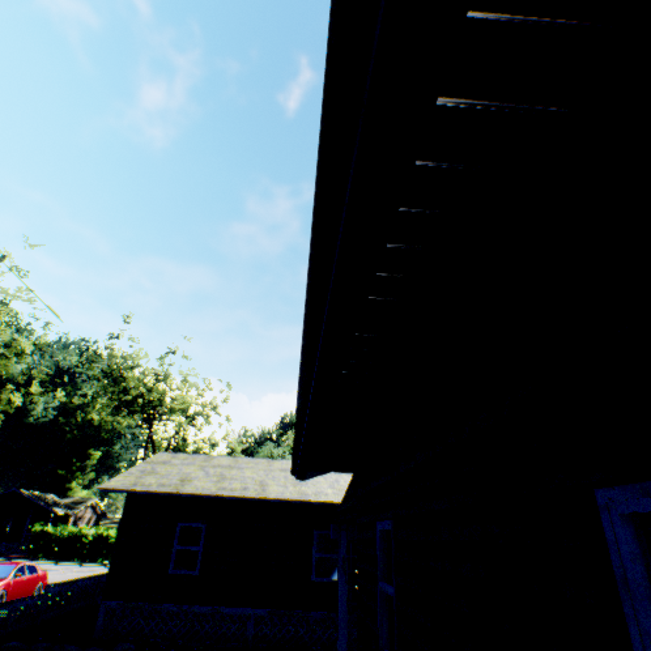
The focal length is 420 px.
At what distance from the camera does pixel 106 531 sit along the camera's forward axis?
43650 mm

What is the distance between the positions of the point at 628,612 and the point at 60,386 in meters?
90.3

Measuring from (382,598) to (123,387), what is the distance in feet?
197

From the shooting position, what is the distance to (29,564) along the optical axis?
1943cm

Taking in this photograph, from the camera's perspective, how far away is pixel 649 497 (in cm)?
162

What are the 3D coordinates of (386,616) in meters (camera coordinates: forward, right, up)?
(5.80, 0.80, -3.89)

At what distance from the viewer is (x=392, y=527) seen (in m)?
5.42

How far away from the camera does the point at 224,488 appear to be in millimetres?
15645

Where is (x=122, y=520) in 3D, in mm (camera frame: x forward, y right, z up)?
(15358, -7469, -7087)

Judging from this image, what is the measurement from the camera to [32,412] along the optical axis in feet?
220

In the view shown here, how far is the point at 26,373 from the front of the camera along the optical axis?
7236 centimetres

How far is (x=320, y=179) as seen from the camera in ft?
4.96

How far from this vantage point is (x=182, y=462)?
1940 cm

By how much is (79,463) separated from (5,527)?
17914 millimetres

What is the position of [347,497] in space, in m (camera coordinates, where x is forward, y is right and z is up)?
(9.83, 0.47, -3.93)
